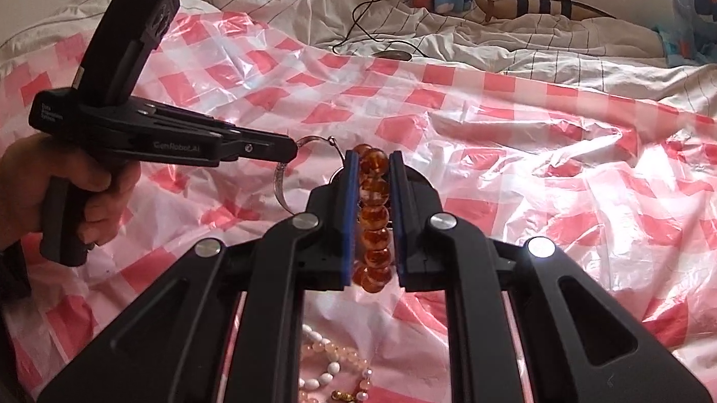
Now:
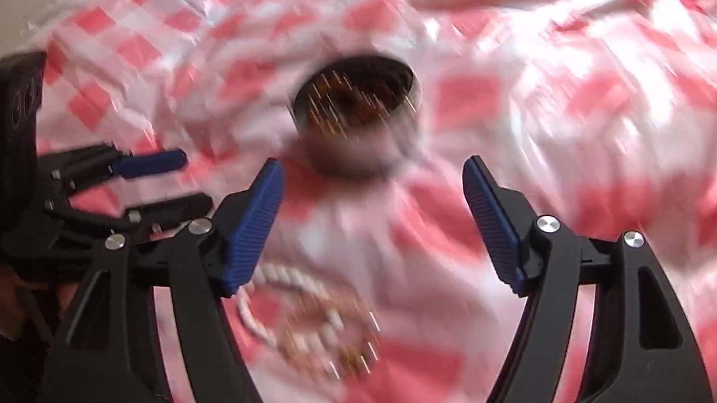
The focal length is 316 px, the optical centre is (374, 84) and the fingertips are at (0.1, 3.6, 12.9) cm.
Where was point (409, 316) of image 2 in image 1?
[398, 372]
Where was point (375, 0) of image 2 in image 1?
[405, 116]
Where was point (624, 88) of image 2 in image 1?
[595, 225]
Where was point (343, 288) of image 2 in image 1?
[346, 340]
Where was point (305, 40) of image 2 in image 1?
[338, 134]
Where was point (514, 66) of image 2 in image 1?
[509, 196]
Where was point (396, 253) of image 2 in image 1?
[396, 321]
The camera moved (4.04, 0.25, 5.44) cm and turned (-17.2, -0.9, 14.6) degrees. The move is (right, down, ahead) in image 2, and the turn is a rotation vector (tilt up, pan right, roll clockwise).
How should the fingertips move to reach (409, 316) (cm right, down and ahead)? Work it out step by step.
Same point in image 1: (398, 372)
Lens distortion: too large to triangulate
Depth by eye ≈ 13.7 cm
Right of the camera ≈ 1.9 cm
Down from the camera ≈ 12.6 cm
From the fingertips = (right, down, depth) - fingertips = (1.9, 12.6, 13.7) - (0.1, 3.6, 12.9) = (1.8, 9.0, 0.8) cm
Between the fingers? no
